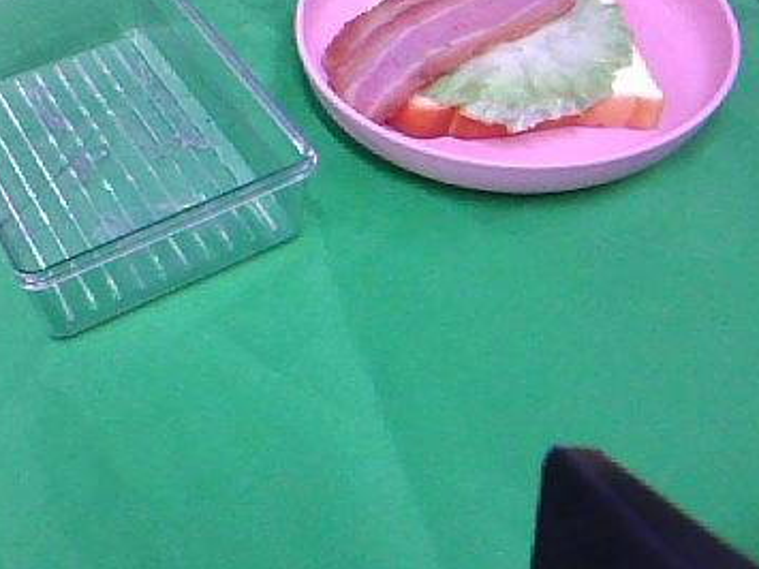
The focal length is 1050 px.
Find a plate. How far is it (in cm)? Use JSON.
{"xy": [683, 20], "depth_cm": 53.2}
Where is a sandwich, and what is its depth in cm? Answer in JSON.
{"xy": [505, 45], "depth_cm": 50.7}
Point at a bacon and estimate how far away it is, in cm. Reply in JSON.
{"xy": [411, 39], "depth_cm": 50.5}
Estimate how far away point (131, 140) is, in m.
0.516
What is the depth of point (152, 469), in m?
0.398
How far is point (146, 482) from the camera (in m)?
0.395
